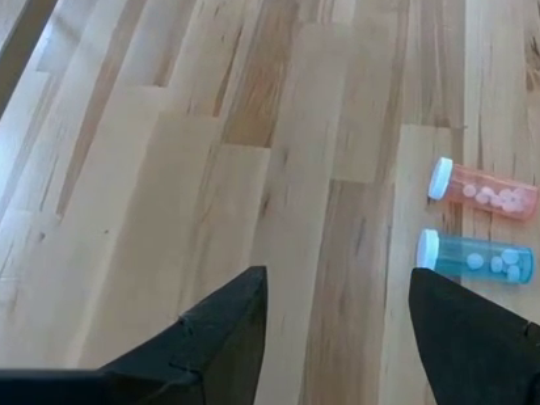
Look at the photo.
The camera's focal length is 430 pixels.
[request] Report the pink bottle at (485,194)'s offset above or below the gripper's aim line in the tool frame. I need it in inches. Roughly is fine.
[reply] Move the gripper 1 in down.
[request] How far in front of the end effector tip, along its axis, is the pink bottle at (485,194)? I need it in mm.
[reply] About 162 mm along the axis.
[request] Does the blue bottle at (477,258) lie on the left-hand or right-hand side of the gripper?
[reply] Going by the photo, right.
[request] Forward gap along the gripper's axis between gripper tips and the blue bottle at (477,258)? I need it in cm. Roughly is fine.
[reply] 13 cm from the fingertips.
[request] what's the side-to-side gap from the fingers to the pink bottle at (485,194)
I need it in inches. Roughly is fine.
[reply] That's 4 in right.
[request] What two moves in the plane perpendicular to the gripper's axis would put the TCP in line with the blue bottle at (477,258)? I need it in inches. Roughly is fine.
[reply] You'd move 4 in right and 2 in down.
